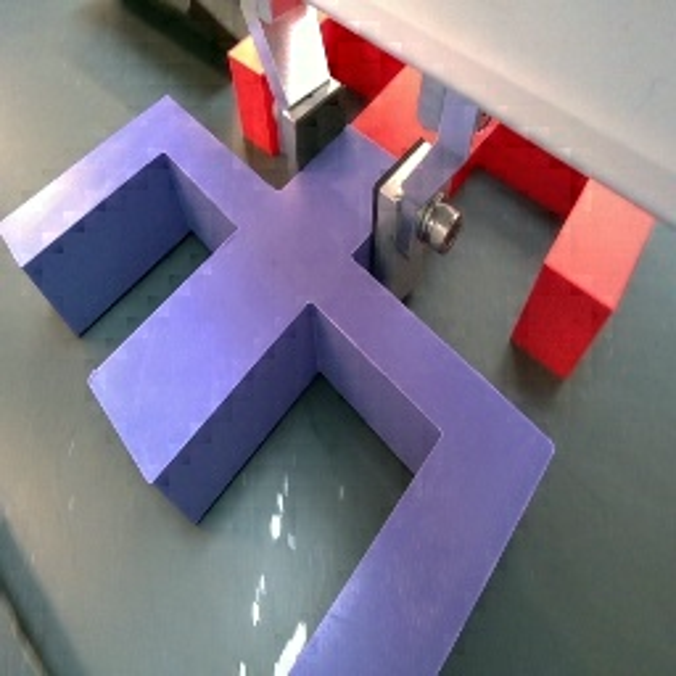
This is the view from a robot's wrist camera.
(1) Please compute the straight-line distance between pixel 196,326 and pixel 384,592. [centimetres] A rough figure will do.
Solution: About 7 centimeters.
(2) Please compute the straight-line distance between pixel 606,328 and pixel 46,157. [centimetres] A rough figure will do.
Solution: About 25 centimeters.
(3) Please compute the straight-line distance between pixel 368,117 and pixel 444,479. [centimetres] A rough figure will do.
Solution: About 10 centimeters.
